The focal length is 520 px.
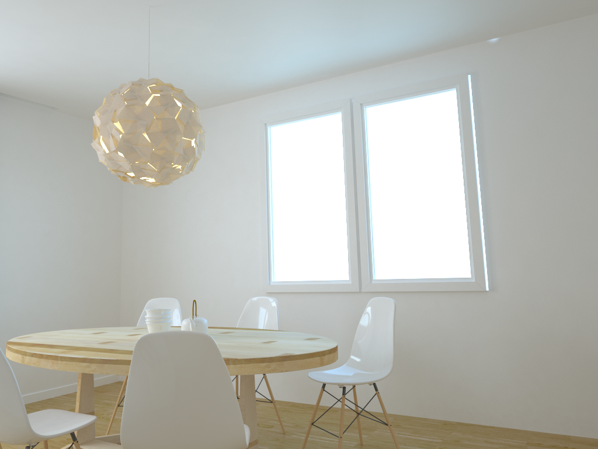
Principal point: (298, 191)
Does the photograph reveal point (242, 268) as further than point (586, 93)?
Yes

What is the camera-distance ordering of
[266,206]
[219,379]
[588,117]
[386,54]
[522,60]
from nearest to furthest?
1. [219,379]
2. [588,117]
3. [522,60]
4. [386,54]
5. [266,206]

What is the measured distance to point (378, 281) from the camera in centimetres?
400

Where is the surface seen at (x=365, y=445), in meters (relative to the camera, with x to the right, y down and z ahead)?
(0.41, 1.56, 3.19)

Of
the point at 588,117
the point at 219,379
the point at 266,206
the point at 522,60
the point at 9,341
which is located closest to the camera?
the point at 219,379

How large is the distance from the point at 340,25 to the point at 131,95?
149 centimetres

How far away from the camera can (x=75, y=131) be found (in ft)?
17.2

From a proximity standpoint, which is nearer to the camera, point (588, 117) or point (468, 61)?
point (588, 117)

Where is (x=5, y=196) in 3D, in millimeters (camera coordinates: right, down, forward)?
(-2596, 38, 4572)

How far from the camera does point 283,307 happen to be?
4447mm

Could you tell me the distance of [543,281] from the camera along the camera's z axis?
343 centimetres

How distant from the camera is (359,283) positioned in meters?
4.07

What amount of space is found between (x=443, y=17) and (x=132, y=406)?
2.94 m

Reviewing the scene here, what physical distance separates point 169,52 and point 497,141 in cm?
247

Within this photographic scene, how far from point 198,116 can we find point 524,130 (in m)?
2.23

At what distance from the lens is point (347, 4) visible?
10.6ft

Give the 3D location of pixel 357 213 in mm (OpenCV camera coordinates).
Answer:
(474, 176, 4176)

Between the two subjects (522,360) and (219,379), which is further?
(522,360)

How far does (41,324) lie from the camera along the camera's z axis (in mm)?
4735

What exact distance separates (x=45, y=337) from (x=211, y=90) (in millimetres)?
2458

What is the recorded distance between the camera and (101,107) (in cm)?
284

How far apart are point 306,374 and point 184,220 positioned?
6.33ft

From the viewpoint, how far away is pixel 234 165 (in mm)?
4901
